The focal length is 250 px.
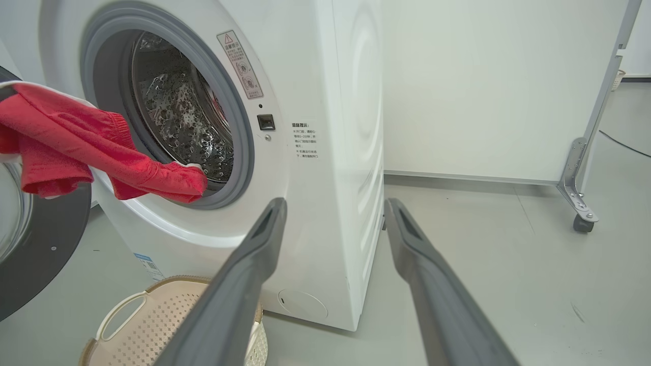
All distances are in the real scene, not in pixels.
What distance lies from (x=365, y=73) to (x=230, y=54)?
231 mm

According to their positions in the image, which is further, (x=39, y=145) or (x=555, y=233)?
(x=555, y=233)

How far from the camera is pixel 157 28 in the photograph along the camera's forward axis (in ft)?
0.991

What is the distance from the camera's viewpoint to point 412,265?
0.265 ft

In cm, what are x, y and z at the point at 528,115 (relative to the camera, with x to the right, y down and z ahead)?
(61.1, -25.4, 70.8)

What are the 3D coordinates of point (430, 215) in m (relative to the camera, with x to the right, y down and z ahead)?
(0.370, 0.047, 0.841)

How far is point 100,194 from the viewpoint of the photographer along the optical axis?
0.532 m

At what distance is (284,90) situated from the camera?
10.93 inches

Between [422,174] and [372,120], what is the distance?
0.487m

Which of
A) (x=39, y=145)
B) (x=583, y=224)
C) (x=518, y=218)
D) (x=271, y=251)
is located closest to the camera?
(x=271, y=251)

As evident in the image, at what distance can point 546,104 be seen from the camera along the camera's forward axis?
2.219 ft

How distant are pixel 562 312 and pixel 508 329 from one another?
0.133 m

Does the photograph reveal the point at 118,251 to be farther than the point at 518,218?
Yes

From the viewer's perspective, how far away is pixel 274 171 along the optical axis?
1.184 ft

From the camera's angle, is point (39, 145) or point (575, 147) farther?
point (575, 147)

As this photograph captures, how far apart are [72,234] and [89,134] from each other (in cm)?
31.9

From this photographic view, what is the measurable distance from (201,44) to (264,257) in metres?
0.329

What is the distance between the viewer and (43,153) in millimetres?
242

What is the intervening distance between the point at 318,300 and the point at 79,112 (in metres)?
0.443

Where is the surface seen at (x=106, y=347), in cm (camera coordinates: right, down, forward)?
(-38.9, 26.5, 43.8)

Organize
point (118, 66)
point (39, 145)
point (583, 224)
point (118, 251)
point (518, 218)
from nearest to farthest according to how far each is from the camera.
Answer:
point (39, 145) < point (118, 66) < point (583, 224) < point (518, 218) < point (118, 251)

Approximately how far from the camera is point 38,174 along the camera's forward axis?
23.8cm

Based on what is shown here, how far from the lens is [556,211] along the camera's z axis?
0.766 metres
